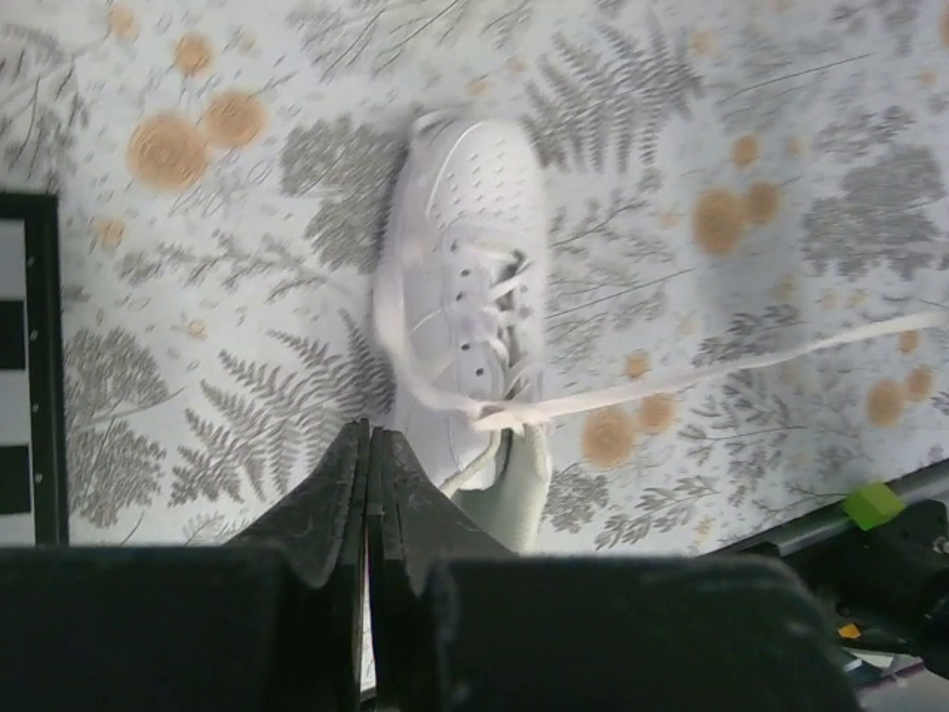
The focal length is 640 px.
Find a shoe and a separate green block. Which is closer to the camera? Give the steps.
Shoe: pixel (463, 267), depth ≈ 31.7 cm
Separate green block: pixel (874, 505), depth ≈ 49.0 cm
Compare the depths: 31.7 < 49.0
Closer: shoe
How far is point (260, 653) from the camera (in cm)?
3.4
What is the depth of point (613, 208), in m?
0.42
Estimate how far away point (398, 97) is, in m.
0.37
